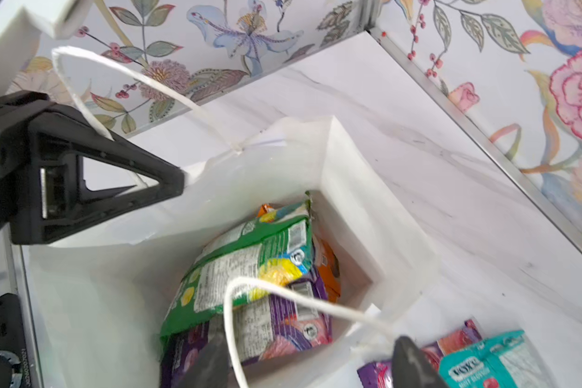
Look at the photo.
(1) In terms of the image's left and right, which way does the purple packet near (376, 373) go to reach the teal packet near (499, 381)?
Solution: right
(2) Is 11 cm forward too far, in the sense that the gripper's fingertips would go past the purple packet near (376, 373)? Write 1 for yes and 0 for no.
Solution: 0
